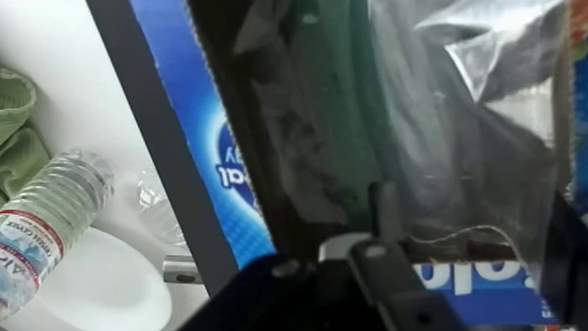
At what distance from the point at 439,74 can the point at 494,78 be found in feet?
0.05

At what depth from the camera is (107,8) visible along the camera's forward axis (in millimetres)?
252

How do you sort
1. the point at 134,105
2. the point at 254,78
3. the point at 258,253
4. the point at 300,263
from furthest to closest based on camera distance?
1. the point at 134,105
2. the point at 258,253
3. the point at 254,78
4. the point at 300,263

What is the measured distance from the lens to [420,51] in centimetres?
16.1

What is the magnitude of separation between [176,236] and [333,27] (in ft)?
1.57

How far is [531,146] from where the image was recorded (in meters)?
0.15

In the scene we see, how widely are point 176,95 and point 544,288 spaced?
109 millimetres

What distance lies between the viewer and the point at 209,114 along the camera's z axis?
17.6 cm

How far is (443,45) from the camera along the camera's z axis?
0.511ft

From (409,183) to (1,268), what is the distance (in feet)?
1.29

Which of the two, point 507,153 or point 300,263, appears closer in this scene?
point 300,263

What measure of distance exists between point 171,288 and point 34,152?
0.20 meters

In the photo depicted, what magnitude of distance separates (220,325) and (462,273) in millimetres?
101

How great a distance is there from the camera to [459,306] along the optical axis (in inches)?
7.61

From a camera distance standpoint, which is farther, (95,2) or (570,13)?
(95,2)

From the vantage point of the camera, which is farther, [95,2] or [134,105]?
[134,105]

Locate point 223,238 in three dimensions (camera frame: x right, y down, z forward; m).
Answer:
(-0.023, 0.024, 0.208)

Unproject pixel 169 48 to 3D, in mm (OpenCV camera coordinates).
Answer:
(-33, -31, 168)

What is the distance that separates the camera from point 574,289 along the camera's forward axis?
4.85 inches

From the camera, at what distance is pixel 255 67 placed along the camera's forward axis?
0.17 m

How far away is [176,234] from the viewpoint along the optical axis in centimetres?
61.7

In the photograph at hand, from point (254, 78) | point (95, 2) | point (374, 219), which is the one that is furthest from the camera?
point (95, 2)

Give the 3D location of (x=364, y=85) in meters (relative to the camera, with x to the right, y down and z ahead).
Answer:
(0.020, -0.023, 0.175)
